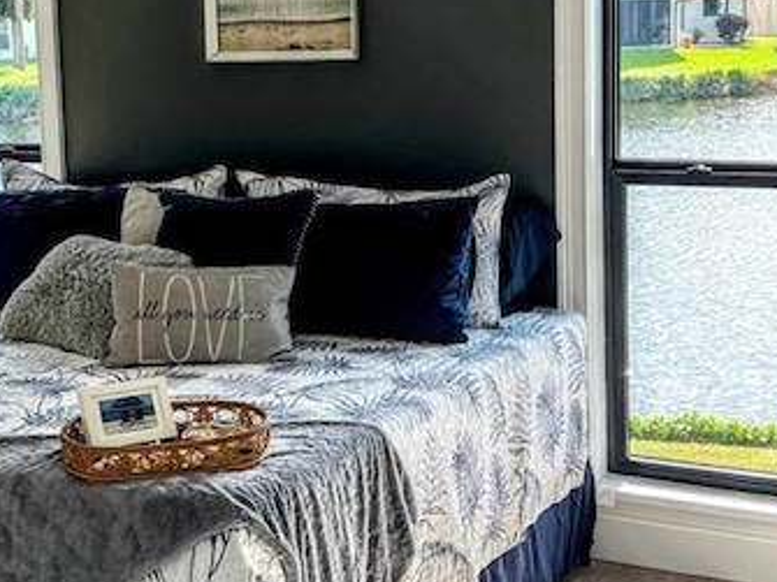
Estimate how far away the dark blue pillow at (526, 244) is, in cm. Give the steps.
Endpoints: (531, 193), (526, 312)
Physical size: about 33.6 cm
Size in pixels = sqrt((531 - 526)^2 + (312 - 193)^2) = 119 px
Focal length: about 1420 px
Distance = focal length * physical size / size in pixels = 1420 * 33.6 / 119 = 400.9 cm
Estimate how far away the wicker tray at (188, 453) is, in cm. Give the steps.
Endpoints: (60, 451), (271, 430)
Physical size: about 38.7 cm
Size in pixels = sqrt((271 - 60)^2 + (451 - 430)^2) = 212 px
Distance = focal length * physical size / size in pixels = 1420 * 38.7 / 212 = 259.2 cm
